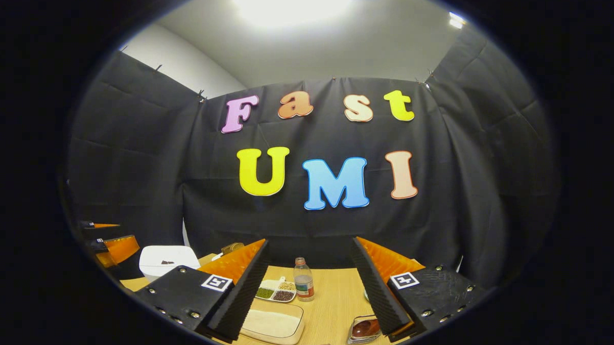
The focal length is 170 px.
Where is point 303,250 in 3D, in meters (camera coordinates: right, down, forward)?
(-0.019, 0.477, 0.793)

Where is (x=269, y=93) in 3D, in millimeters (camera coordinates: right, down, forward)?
(-276, -665, 1068)

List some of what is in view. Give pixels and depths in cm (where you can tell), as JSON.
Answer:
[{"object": "cooker", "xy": [167, 261]}, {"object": "rice tray", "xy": [272, 325]}, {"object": "bottle", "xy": [304, 279], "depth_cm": 40.7}]

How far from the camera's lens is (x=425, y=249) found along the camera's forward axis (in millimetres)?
634

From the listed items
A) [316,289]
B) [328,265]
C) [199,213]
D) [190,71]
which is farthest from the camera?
[190,71]

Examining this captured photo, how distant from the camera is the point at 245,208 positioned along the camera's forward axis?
0.901 meters

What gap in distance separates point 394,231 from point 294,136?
829 millimetres

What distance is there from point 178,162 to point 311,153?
3.238ft

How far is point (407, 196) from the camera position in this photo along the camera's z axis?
2.469ft

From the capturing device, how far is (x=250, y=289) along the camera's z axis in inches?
2.91

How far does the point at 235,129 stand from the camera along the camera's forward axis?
100.2cm

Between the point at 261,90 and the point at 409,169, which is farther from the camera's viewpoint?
the point at 261,90

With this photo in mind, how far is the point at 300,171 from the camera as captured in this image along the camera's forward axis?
90.2 cm

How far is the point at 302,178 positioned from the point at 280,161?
0.168 metres

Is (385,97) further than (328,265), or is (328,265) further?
(385,97)

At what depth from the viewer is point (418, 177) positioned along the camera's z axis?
0.763 metres

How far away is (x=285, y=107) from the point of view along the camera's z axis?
101.2 centimetres

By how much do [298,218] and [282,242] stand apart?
18.5cm
